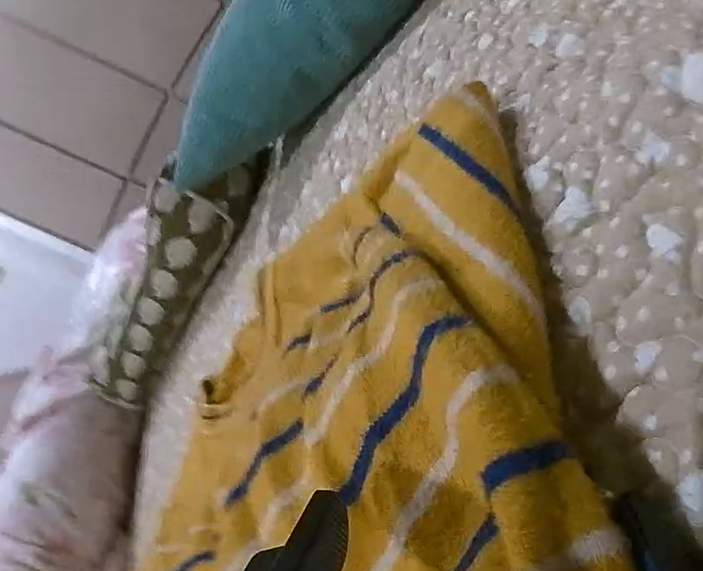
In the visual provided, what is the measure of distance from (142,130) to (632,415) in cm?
229.8

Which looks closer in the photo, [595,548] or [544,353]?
[595,548]

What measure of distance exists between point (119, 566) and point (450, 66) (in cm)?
71.9

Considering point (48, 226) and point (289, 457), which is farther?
point (48, 226)

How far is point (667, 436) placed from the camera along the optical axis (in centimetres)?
10.4

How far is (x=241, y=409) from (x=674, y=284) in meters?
0.28

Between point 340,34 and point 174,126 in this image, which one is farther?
point 174,126

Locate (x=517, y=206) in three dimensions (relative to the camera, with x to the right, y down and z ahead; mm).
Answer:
(58, -29, 180)

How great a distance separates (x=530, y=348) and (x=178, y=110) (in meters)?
2.19

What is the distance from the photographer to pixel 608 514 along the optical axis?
89mm

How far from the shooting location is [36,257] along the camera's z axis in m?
2.12

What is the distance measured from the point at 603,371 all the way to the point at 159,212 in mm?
540

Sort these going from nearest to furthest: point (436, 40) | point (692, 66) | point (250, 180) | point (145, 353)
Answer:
point (692, 66) → point (436, 40) → point (250, 180) → point (145, 353)

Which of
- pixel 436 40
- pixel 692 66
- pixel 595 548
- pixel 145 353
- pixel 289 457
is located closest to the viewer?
pixel 595 548

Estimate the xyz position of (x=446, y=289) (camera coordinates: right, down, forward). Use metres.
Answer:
(0.032, 0.001, 0.175)

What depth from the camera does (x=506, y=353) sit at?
0.15 meters

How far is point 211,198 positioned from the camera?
56.2 centimetres

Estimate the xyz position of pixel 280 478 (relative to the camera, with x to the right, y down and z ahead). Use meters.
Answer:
(-0.038, 0.092, 0.248)

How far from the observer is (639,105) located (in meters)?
0.15

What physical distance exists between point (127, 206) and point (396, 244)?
7.595ft

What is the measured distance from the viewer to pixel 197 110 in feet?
1.59

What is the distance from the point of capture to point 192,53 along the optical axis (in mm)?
1922

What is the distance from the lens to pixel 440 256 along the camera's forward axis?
195mm
